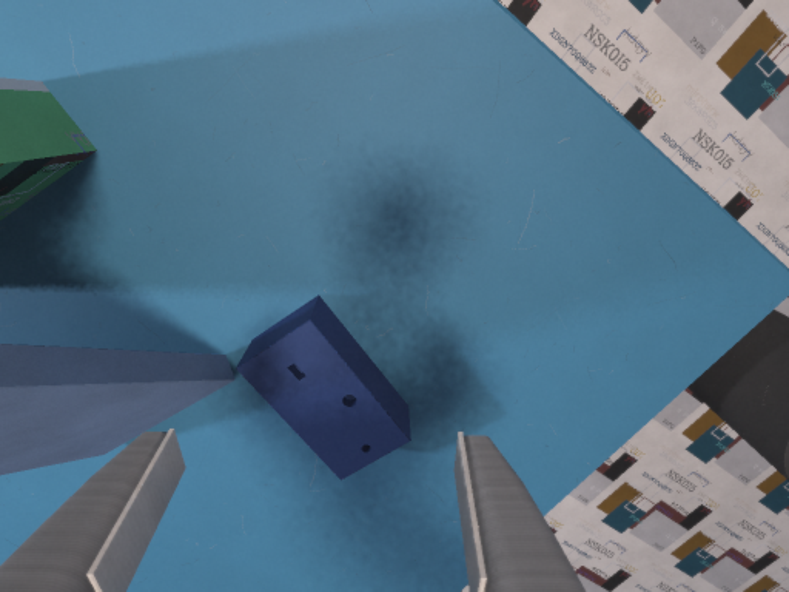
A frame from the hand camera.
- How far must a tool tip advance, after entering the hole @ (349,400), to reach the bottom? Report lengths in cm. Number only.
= 0.7
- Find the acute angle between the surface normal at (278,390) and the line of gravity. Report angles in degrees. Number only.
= 0
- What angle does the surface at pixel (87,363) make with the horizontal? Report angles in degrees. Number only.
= 90
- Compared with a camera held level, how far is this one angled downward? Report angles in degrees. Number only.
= 68
